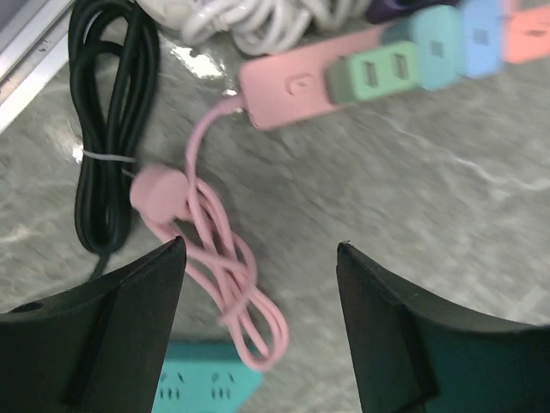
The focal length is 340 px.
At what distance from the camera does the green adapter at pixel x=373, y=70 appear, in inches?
7.1 in.
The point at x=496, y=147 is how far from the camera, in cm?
29.8 cm.
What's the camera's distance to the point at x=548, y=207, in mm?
331 mm.
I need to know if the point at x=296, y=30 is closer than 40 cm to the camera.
Yes.
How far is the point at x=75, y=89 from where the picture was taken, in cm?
20.4 cm.
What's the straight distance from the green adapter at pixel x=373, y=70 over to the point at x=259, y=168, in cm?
11.3 cm.
